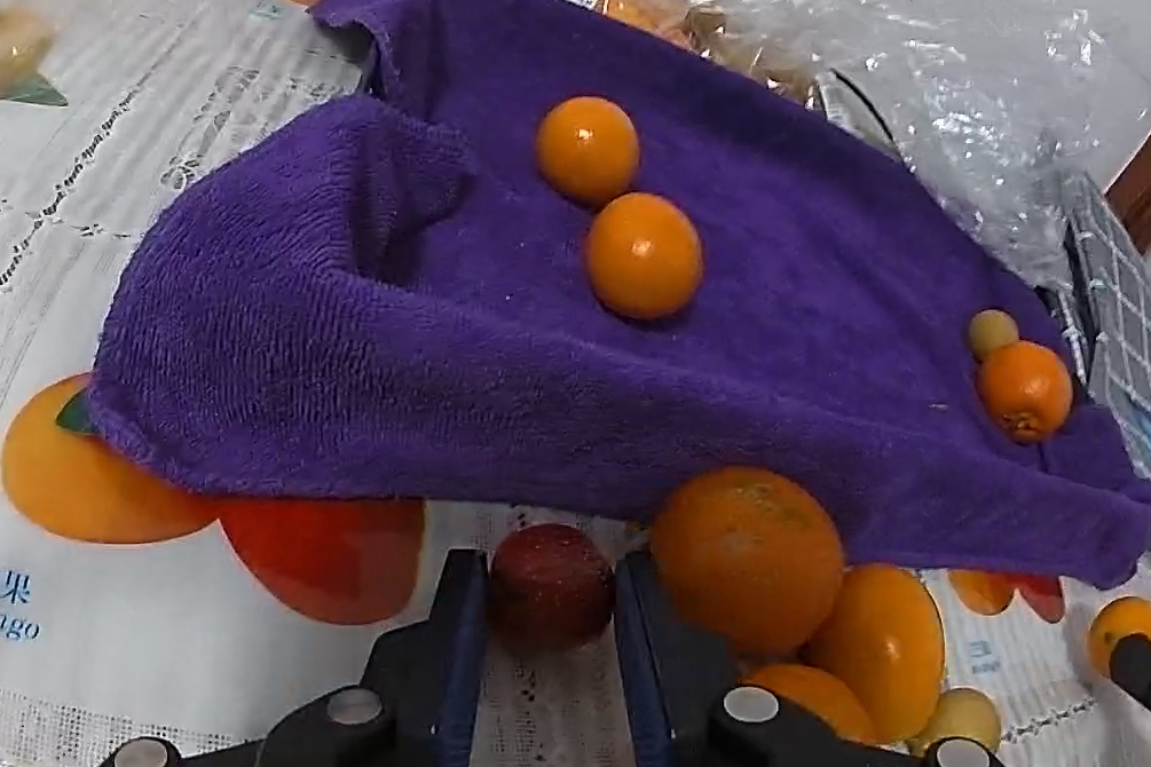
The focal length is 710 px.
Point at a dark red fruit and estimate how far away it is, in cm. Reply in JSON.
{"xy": [550, 586], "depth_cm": 11.4}
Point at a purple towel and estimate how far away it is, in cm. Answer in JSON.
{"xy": [447, 309], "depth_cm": 11.8}
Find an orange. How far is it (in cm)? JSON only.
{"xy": [1025, 389], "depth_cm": 23.5}
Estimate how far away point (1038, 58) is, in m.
0.272
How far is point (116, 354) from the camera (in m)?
0.111
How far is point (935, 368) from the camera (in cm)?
26.0
